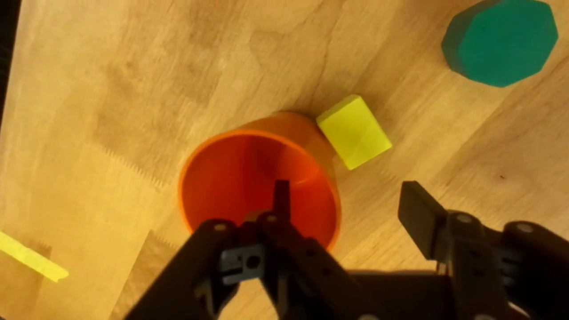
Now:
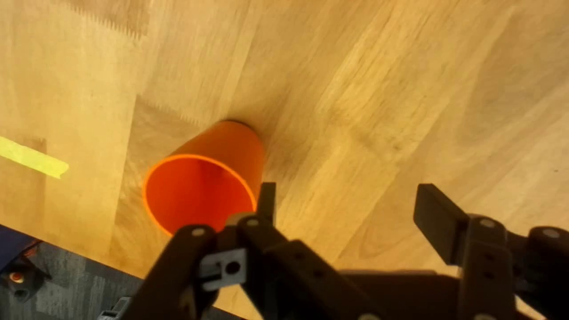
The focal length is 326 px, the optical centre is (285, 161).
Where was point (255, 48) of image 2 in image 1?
hidden
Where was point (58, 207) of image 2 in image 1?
[49, 306]
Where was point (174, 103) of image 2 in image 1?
hidden
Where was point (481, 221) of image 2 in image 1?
on the gripper
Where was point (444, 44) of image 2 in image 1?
hidden
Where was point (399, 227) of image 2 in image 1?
out of view
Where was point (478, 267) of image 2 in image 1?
on the gripper
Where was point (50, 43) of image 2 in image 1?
[75, 171]
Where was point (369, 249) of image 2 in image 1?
out of view
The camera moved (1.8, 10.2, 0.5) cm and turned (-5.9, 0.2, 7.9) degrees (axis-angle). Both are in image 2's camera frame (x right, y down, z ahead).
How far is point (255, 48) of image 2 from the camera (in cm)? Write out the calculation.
In image 1: hidden, so can't triangulate
Estimated depth ≈ 24.6 cm
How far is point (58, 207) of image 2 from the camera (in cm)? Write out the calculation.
In image 1: (49, 306)
Lens distortion: small
With the camera's turn undone = (49, 306) rotated by (5.9, -0.2, -7.9) degrees = (77, 297)
Parallax in y = 297 − 207 = 90 px
Pixels from centre = 297 − 161 = 136 px
Depth = (focal length × move down − pixels from centre × move ahead) / parallax = (326 × 10.2 − 136 × 0.5) / 90 = (3325.2 − 68) / 90 = 3257.2 / 90 = 36.2 cm
